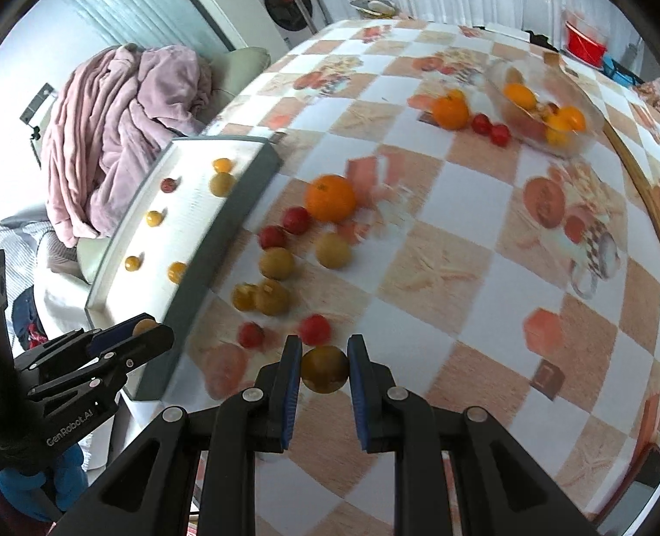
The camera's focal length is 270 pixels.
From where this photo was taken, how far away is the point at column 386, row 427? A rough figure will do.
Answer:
The depth is 63 mm.
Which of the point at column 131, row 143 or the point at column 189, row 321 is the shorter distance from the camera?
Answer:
I'd say the point at column 189, row 321.
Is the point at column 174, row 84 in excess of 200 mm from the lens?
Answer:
Yes.
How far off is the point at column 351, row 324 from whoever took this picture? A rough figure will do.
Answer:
179 mm from the camera.
